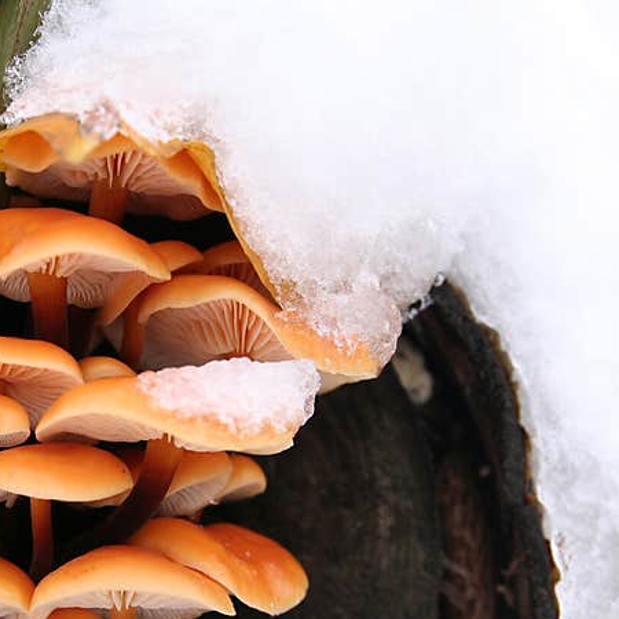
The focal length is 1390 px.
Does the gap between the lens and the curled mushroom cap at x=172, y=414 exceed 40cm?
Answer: No
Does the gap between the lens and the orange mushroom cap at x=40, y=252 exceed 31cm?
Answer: No
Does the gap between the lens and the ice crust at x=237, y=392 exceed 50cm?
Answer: No
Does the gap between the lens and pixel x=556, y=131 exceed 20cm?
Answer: Yes
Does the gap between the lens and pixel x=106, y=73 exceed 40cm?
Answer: No
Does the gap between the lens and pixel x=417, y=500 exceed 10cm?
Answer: Yes
